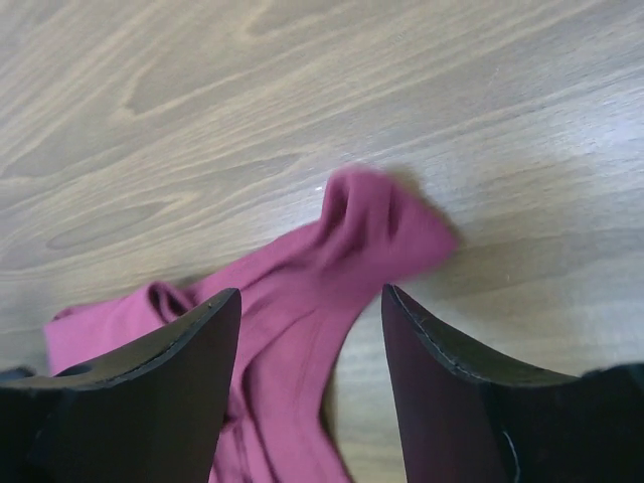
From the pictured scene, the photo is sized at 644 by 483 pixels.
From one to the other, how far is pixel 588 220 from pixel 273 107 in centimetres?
15.4

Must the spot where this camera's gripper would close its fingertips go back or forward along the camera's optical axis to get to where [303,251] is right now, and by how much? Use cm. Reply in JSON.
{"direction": "forward", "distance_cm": 5.1}

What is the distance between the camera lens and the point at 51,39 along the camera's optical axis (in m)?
0.29

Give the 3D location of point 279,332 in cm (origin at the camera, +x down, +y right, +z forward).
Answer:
(4.9, -2.5, 22.1)

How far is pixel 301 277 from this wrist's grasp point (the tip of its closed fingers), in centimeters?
5.7

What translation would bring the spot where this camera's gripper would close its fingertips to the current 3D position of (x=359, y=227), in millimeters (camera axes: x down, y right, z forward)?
(-27, 22, 34)

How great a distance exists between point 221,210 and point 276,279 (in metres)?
0.06

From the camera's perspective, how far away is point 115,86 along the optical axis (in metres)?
0.27

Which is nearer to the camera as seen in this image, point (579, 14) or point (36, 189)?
point (579, 14)

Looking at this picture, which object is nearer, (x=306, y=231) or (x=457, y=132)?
(x=457, y=132)

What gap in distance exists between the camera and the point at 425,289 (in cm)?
18.4

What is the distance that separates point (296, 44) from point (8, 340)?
40.9 cm

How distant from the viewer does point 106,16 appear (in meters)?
0.26

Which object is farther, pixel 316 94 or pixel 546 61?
pixel 316 94

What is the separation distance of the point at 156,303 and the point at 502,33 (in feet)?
0.74

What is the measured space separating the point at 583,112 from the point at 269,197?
0.483 feet

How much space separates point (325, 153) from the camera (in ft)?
0.65

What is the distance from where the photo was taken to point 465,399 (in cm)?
6.2

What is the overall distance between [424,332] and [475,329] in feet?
0.30

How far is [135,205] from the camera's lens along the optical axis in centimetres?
27.3

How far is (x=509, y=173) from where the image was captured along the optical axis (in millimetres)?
160

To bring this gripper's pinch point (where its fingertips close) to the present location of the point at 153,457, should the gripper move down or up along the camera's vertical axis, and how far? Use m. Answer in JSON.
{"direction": "down", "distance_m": 0.021}

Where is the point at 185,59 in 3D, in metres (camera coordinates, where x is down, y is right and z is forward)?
(-0.109, -0.082, 0.234)

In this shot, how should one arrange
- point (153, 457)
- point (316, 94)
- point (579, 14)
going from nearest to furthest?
point (153, 457), point (579, 14), point (316, 94)

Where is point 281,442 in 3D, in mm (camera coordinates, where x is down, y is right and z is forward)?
(118, -25, 235)

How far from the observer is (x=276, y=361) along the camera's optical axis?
0.23 metres

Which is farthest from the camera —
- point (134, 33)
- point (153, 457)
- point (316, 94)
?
point (134, 33)
